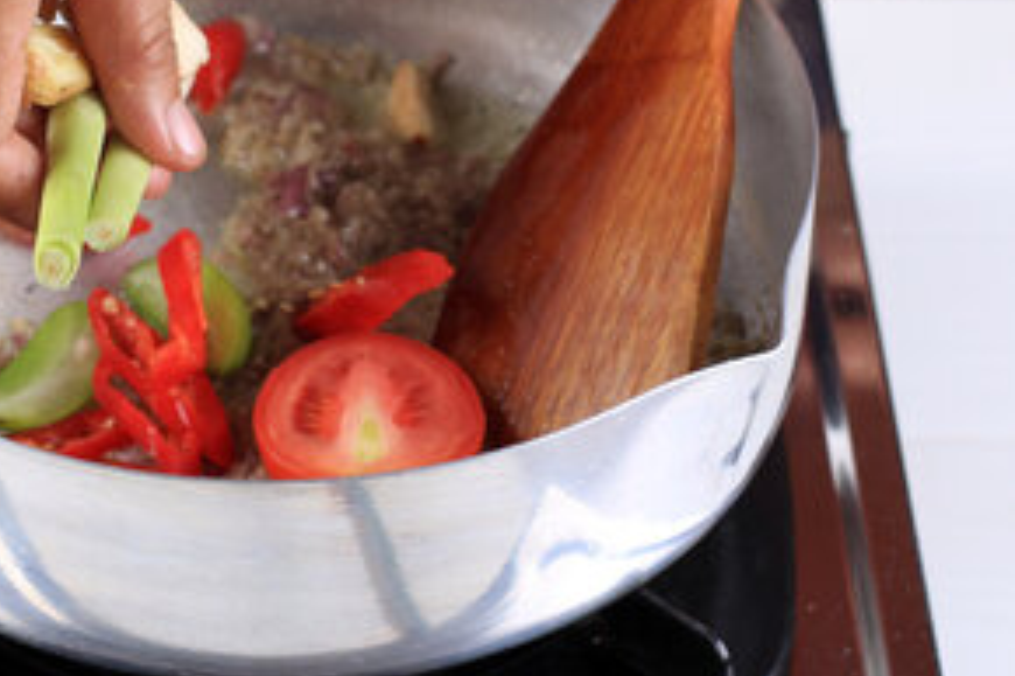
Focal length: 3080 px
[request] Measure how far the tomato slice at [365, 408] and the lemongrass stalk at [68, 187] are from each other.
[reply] Roughly 0.077 metres in a straight line.
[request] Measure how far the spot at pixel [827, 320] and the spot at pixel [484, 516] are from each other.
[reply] Roughly 0.177 metres in a straight line.
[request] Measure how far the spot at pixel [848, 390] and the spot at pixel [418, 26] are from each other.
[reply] Roughly 0.180 metres in a straight line.
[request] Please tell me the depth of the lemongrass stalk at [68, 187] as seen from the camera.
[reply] Around 0.643 metres.
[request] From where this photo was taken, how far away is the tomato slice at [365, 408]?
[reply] Somewhere near 0.644 metres.
